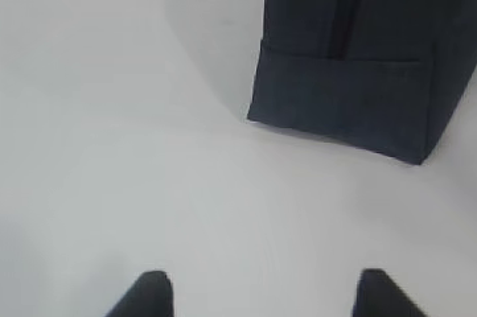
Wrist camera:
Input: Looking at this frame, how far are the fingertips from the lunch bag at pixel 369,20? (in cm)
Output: It measures 27.0 cm.
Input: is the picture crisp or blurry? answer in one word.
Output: blurry
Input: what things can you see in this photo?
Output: a dark fabric item that looks like a bag on a white surface, plus two dark gripper tips at the bottom edge.
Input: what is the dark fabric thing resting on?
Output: a plain white surface
